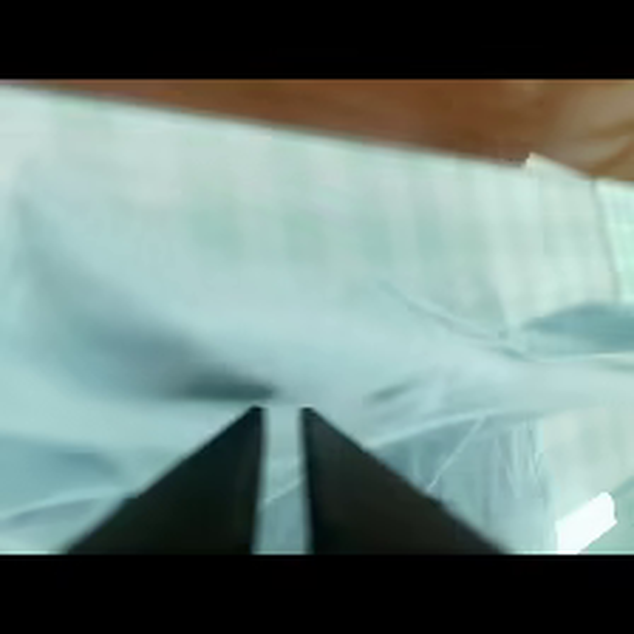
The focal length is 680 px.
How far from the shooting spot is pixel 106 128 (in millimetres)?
373

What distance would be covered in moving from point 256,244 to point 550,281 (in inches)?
16.10

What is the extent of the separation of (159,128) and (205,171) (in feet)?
0.12

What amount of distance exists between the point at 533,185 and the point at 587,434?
0.27 m

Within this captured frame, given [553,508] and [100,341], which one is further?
[553,508]

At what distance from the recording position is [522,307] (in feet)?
2.18

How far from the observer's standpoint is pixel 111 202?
365 mm

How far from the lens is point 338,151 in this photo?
1.655 feet

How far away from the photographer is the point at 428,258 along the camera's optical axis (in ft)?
1.85

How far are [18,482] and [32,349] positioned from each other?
61mm

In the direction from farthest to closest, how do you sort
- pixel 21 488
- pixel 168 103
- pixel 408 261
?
pixel 408 261 → pixel 168 103 → pixel 21 488

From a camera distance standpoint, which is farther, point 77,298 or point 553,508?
point 553,508

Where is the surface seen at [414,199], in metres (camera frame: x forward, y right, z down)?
(0.564, 0.099, -0.107)

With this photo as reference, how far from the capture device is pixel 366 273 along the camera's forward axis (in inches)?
19.86

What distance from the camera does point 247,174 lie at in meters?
0.43

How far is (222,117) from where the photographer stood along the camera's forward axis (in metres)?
0.43

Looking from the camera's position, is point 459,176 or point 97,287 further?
point 459,176

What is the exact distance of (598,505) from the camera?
705 mm

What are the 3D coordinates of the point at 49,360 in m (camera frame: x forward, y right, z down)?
(0.326, -0.118, 0.016)

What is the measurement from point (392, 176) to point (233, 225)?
181 mm

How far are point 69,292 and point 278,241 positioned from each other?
0.15 m

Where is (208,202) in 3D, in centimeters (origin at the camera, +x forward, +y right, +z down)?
(40.7, -5.2, -7.5)

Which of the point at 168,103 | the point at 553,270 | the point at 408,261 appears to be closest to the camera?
the point at 168,103
